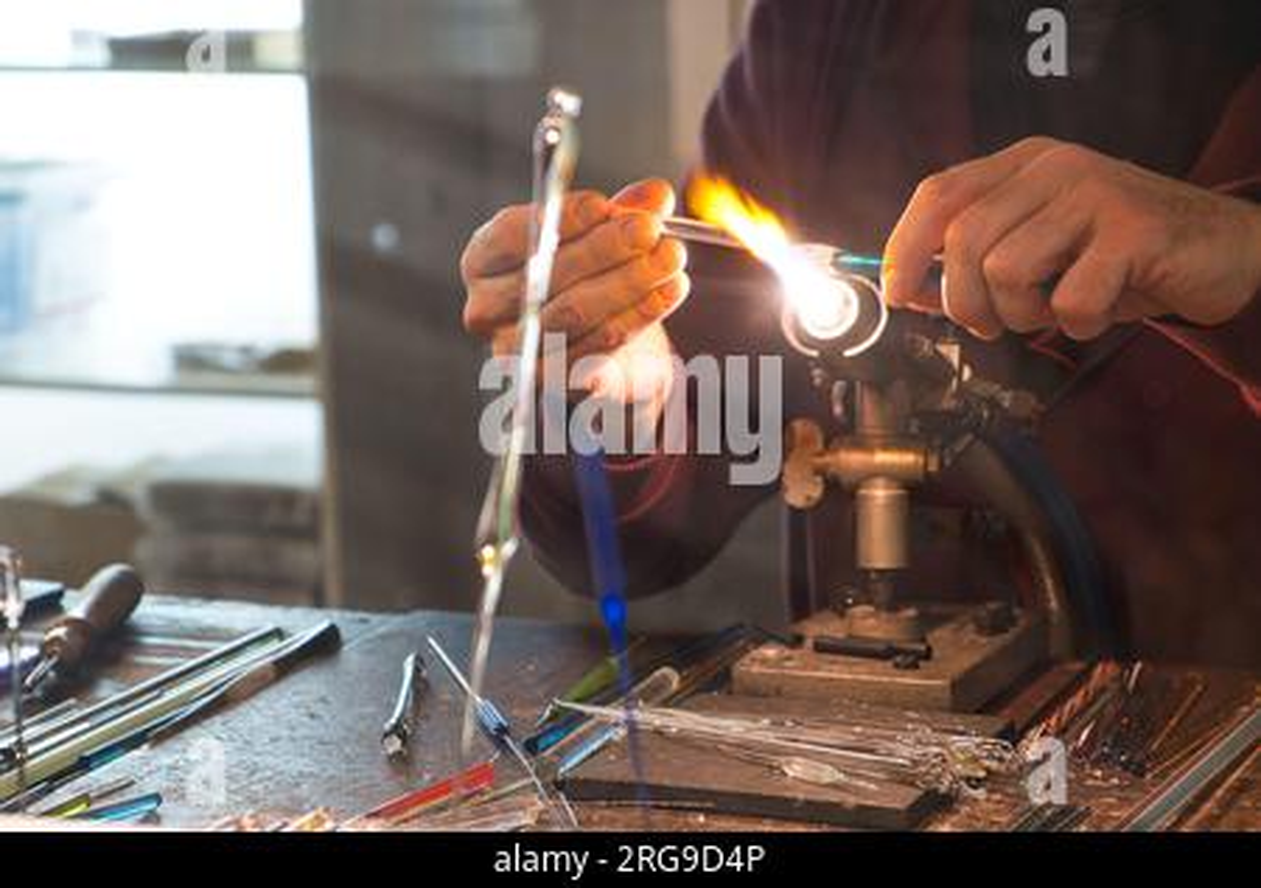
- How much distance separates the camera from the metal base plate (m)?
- 1.32 m.
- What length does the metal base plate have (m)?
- 0.14 m.
